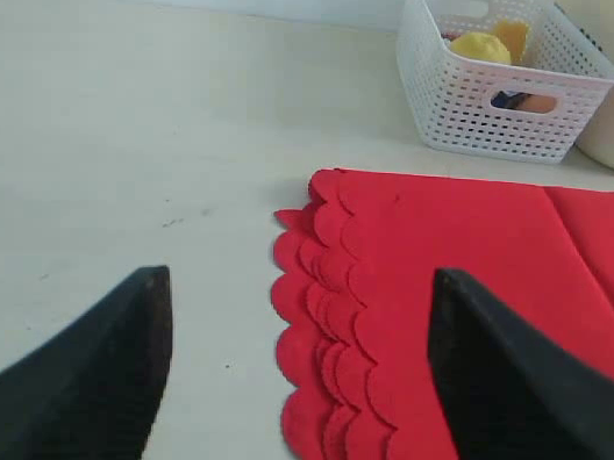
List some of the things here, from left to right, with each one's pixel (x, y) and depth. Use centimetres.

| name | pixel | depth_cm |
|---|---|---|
| yellow object | [472, 45] | 45.2 |
| yellow object | [513, 35] | 57.3 |
| brown object | [533, 103] | 46.5 |

